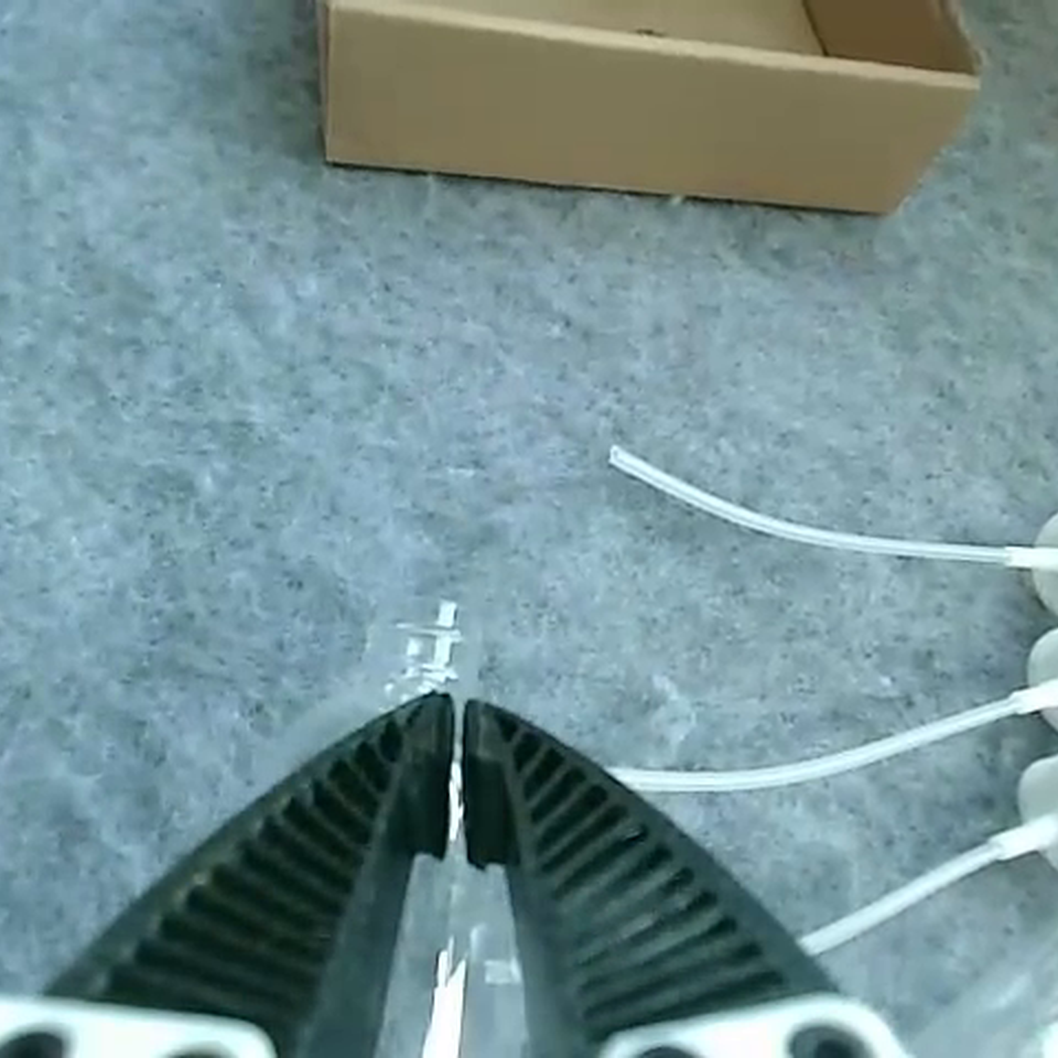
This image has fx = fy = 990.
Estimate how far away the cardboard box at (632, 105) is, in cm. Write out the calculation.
Physical size ~ 14.9 cm
Edge pixels: (322, 105), (968, 105)
Apparent size = 968 - 322 = 646 px
Distance = focal length * physical size / apparent size = 990 * 14.9 / 646 = 22.8 cm
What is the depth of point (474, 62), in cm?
21.2
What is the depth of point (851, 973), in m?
0.16
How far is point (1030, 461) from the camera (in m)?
0.23
